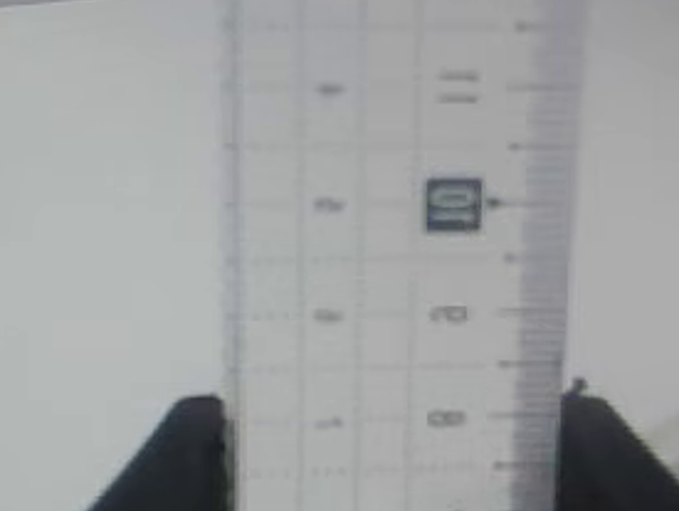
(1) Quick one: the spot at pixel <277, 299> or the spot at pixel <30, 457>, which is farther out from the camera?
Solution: spot at pixel <30, 457>
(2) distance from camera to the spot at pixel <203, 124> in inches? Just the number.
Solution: 24.6
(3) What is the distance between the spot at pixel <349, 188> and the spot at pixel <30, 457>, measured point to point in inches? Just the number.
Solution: 12.4
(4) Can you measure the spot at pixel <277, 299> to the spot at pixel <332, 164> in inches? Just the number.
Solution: 0.6
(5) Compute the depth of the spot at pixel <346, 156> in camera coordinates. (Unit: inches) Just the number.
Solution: 4.1
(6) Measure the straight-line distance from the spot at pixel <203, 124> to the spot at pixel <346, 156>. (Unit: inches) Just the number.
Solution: 20.8
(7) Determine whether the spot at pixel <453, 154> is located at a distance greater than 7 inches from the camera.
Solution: Nope.
